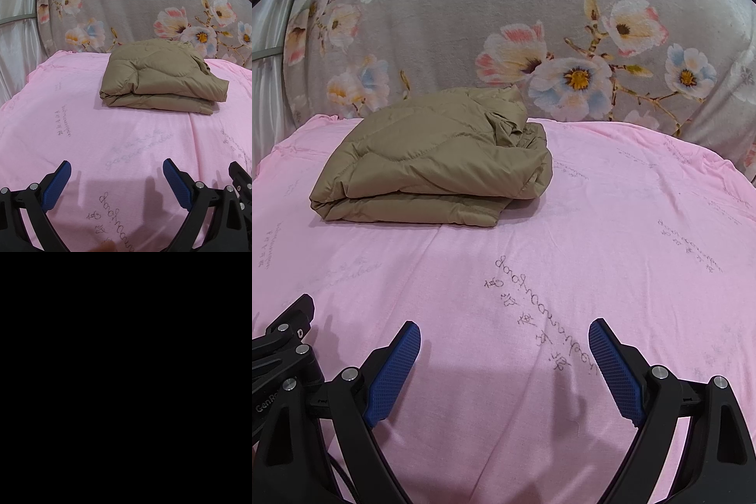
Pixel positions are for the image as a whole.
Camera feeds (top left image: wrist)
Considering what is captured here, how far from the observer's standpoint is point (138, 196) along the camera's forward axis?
117mm

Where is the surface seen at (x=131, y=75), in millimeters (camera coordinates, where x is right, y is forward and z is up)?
(12, 210, 92)

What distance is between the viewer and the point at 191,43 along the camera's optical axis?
27.8 centimetres

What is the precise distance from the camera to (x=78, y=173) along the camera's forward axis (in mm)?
140

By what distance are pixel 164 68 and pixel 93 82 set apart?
9.56 inches

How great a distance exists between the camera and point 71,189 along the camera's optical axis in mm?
122

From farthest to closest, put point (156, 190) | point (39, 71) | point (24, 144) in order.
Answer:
point (39, 71)
point (24, 144)
point (156, 190)

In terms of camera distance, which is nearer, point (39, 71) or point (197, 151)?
point (197, 151)

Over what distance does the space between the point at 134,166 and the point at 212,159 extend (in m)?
0.116

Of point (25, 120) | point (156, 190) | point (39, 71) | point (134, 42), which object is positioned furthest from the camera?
point (39, 71)

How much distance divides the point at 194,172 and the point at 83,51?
2.640ft

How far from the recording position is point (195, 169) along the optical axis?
5.22 inches

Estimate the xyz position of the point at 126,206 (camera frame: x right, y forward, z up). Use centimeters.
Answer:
(0.2, 10.9, -8.5)

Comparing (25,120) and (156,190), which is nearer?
(156,190)

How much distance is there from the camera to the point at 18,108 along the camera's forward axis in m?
0.294

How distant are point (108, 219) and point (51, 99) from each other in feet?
1.096

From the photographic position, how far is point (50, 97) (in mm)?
313

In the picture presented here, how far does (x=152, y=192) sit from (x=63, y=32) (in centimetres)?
87.1

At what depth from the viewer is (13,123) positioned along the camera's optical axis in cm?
23.2

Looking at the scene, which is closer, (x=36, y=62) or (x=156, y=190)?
(x=156, y=190)

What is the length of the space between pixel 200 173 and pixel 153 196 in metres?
0.069

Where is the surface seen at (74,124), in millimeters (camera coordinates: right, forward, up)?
(-95, 212, 3)

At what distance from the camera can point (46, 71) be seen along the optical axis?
45.3 centimetres
